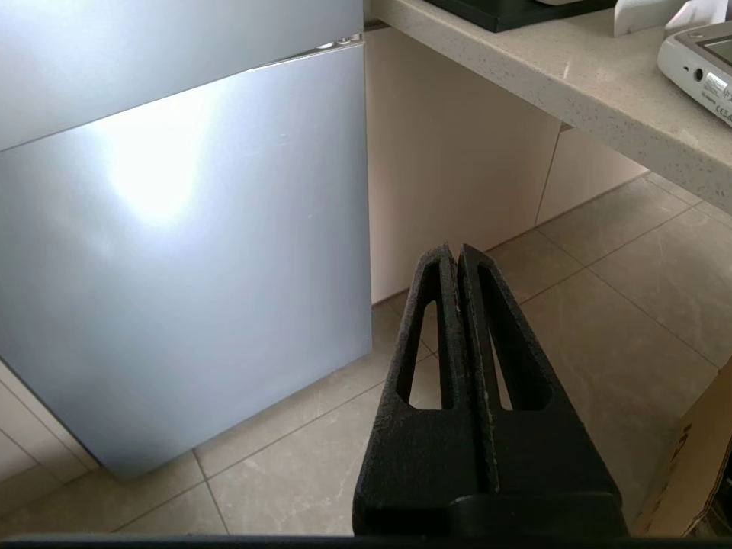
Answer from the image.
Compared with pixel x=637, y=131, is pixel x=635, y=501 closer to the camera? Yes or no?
No
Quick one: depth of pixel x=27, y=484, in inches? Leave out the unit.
40.3
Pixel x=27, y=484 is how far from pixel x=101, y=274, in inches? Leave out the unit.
22.4
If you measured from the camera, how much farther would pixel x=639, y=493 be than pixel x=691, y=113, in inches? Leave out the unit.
20.9
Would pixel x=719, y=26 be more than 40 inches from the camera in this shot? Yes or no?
No
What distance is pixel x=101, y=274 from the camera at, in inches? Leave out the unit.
29.1
